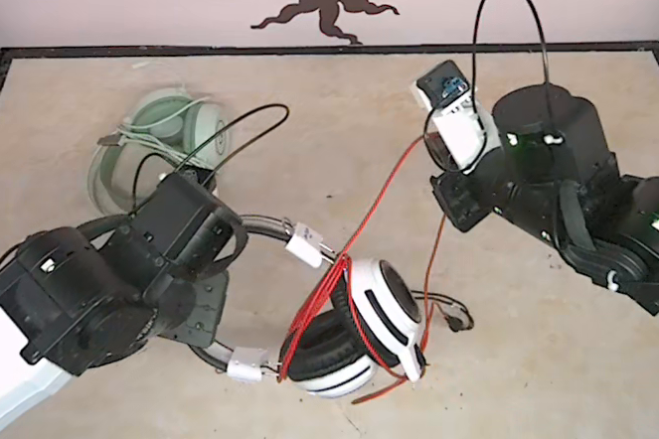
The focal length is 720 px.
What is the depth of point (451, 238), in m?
1.007
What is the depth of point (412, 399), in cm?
86.4
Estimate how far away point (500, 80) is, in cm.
119.3
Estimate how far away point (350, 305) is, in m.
0.630
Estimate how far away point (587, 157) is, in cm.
50.2
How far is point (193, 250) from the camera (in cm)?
51.7
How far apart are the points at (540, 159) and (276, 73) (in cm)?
75.5
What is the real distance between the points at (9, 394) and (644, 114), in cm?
103.9
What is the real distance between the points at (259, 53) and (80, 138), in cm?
32.8
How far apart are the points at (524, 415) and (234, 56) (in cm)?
70.4
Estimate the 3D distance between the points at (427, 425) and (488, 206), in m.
0.380
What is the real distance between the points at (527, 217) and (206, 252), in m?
0.245
